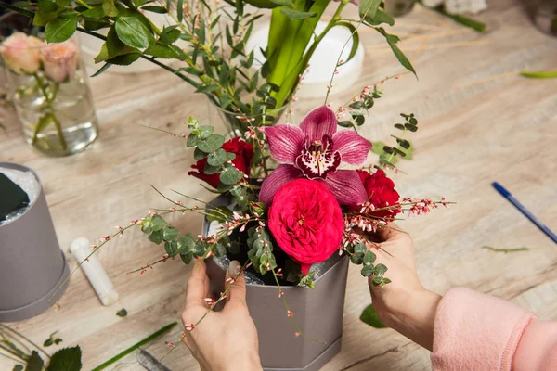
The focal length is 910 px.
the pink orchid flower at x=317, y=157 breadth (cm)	9
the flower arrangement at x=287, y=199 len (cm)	36
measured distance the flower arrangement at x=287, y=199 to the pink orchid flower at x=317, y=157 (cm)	6
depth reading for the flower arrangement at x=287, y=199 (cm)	85
